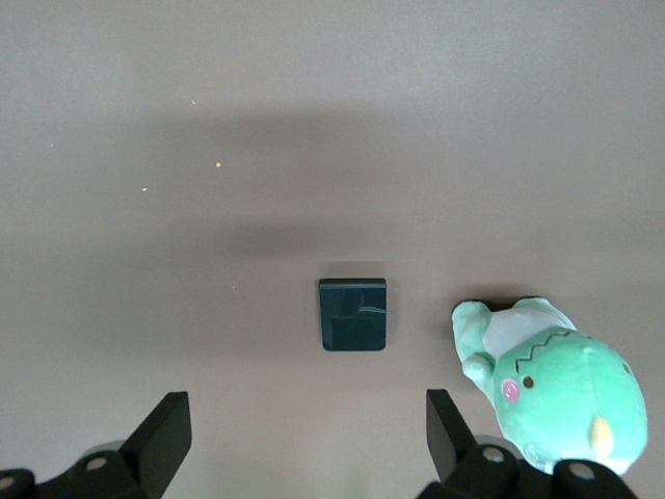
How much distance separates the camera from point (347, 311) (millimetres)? 435 mm
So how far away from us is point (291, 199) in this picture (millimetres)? 404 mm
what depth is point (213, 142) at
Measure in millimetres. 387 mm
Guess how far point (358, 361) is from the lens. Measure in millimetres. 472 mm
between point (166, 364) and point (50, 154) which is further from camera Point (166, 364)
